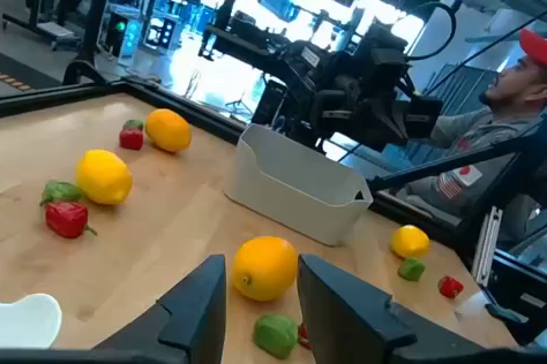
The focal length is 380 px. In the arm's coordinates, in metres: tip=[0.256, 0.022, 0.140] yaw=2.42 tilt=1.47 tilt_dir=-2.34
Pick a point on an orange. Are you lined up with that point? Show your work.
Orange: at (265, 267)
Where the gripper would land if lowered vertically: below the picture
Offset right in the picture ≈ 0.067 m
Offset up in the picture ≈ 0.178 m
Picture right, in the arm's axes = (cos(yaw), sin(yaw)) = (cos(2.42), sin(2.42)) = (-0.751, 0.661)
Picture up, in the arm's axes = (-sin(yaw), cos(yaw)) = (-0.661, -0.751)
Move = offset right · picture right + offset up · picture up = 0.067 · (-0.751, 0.661) + 0.178 · (-0.661, -0.751) = (-0.168, -0.089) m
Goal = tip + move = (0.256, 0.022) + (-0.168, -0.089) = (0.088, -0.067) m
Distance to move = √((-0.168)² + (-0.089)²) = 0.190 m
Lined up (within 0.02 m)? 0.190 ≥ 0.02, so no
